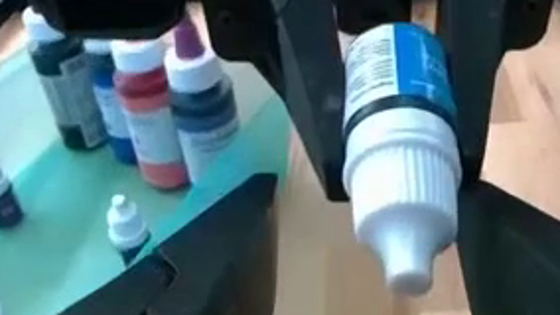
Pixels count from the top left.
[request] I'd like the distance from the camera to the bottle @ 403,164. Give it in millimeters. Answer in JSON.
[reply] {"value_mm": 87}
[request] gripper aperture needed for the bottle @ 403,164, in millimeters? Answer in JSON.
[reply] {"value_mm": 16}
